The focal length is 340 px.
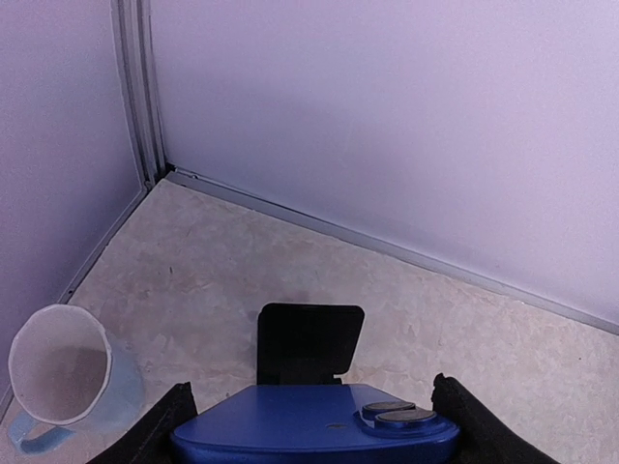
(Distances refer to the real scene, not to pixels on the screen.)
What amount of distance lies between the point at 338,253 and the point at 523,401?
28.6cm

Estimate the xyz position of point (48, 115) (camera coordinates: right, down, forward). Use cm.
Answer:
(-24.9, -11.1, 24.5)

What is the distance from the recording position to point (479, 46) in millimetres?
235

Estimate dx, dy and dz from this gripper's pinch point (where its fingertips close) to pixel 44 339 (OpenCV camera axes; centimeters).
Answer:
(-19.5, 2.7, 9.2)

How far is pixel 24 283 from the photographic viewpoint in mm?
269

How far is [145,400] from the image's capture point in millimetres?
256

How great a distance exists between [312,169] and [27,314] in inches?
14.67

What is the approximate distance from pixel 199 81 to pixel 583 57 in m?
0.39

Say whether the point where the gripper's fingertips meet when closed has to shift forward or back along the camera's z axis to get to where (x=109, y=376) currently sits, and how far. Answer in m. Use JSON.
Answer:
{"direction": "forward", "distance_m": 0.075}

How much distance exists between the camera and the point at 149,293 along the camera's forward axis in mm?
324

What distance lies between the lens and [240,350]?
30.6 cm

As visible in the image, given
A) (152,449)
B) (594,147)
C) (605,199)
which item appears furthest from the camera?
(605,199)

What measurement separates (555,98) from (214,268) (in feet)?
1.25

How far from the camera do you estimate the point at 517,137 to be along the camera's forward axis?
28.0cm

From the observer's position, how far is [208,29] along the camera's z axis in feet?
0.96

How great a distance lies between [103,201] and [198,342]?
22.3cm

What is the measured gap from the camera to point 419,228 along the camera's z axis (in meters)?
0.41

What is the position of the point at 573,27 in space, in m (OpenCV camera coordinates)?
(0.217, -0.169, 0.186)

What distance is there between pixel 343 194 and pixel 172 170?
0.25 metres

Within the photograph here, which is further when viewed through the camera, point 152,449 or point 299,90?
point 299,90

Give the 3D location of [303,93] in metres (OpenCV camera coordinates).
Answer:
(-0.007, -0.139, 0.322)

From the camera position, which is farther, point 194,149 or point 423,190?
point 194,149

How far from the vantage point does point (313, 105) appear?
0.33 metres

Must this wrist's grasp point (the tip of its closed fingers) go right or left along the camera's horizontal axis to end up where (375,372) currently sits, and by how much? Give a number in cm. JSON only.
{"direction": "right", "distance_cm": 6.3}

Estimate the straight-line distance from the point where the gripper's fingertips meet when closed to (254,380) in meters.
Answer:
0.22

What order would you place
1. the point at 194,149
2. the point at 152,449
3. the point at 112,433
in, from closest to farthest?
1. the point at 152,449
2. the point at 112,433
3. the point at 194,149

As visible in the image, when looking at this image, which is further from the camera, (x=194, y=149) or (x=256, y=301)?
(x=194, y=149)
